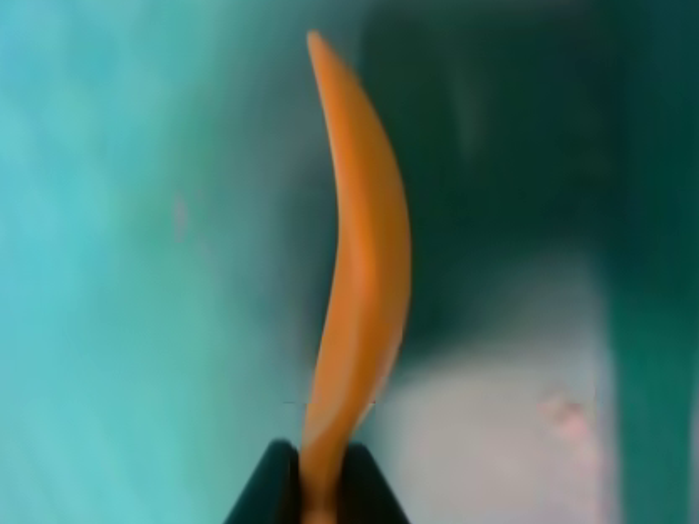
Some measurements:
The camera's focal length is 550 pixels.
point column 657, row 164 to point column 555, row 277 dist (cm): 2
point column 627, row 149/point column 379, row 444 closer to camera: point column 627, row 149
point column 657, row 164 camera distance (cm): 8
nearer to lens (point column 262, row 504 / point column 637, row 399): point column 262, row 504
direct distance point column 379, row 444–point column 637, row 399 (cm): 5
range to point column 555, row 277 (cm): 9
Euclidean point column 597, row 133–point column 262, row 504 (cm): 7
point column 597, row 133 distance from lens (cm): 8
